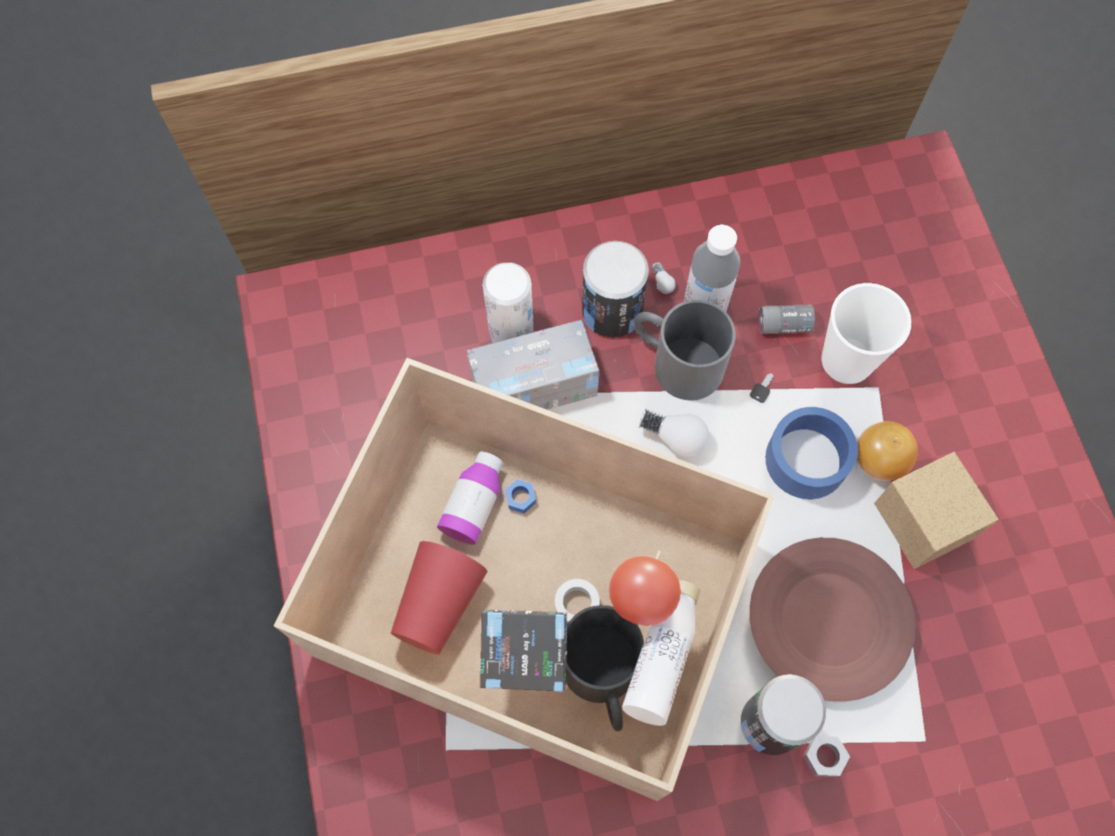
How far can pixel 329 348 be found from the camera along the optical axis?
1352 mm

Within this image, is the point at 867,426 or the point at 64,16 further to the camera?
the point at 64,16

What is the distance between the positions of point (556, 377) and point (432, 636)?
0.316 metres

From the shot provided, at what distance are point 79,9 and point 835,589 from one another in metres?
2.208

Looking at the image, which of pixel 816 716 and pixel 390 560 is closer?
pixel 816 716

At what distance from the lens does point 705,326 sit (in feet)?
4.304

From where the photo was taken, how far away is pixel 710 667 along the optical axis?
1.042m

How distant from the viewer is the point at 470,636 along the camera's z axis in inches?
48.07

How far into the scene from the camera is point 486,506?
48.70 inches

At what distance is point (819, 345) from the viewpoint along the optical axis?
135.0cm

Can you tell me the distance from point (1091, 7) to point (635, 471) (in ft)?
6.570

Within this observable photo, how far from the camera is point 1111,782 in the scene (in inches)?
45.86

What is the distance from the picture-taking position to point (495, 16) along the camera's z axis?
252.3cm

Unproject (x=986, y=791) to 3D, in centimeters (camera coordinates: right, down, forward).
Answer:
(44.6, 38.9, 116.2)

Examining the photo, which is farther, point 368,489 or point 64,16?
point 64,16

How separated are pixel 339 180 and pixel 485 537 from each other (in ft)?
1.605

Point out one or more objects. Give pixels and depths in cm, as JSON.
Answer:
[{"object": "box", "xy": [523, 650], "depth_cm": 108.4}, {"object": "can", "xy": [613, 288], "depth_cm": 125.6}]

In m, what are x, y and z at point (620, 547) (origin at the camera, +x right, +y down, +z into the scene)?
(0.070, 0.146, 1.257)
